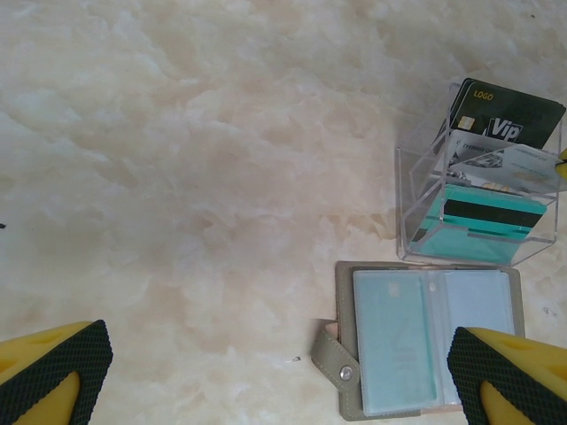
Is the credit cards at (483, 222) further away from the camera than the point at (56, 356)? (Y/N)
Y

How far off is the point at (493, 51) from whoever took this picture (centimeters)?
35.4 centimeters

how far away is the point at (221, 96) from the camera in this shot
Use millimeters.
261 millimeters

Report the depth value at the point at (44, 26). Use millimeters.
238 millimeters

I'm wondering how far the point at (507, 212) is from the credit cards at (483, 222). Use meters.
0.019 meters

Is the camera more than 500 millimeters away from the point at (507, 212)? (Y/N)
N

